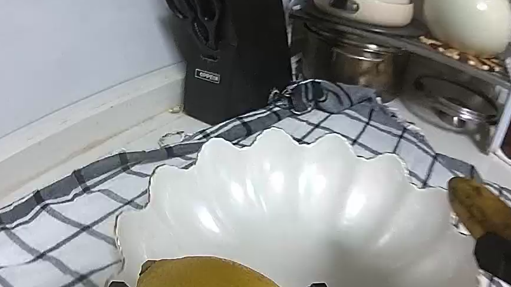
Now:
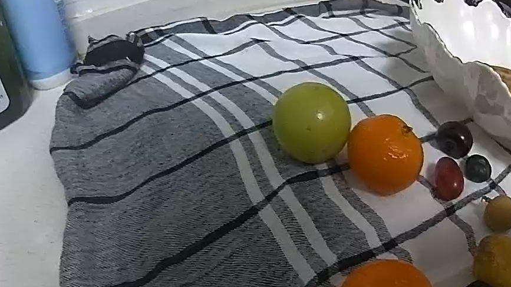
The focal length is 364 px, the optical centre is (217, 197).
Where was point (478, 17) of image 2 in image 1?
[253, 161]
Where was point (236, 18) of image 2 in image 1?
out of view
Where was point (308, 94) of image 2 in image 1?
out of view
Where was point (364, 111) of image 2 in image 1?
out of view
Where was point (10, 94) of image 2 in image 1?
out of view
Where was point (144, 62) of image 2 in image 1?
out of view
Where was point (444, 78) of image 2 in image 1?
out of view
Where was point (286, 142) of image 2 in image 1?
out of view
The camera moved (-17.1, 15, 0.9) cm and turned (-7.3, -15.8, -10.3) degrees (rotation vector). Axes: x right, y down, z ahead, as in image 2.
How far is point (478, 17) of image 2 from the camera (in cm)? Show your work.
In image 1: (253, 161)
Lens distortion: too large to triangulate
Depth ≈ 30.4 cm
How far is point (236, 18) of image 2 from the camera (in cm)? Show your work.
In image 1: out of view, so can't triangulate
Depth ≈ 37.9 cm
